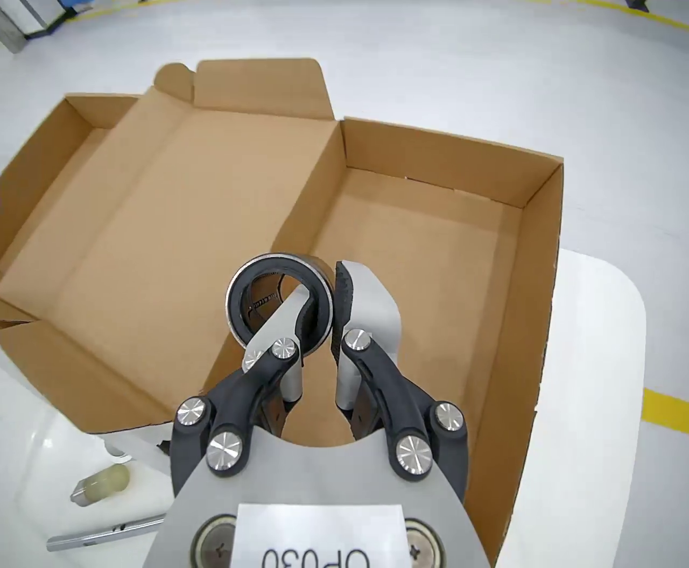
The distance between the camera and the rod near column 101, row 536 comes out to 8.8 inches.
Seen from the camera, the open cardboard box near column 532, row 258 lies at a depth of 8.7 inches.
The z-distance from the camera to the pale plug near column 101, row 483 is 9.2 inches.
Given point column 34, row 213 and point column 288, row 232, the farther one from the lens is point column 34, row 213.
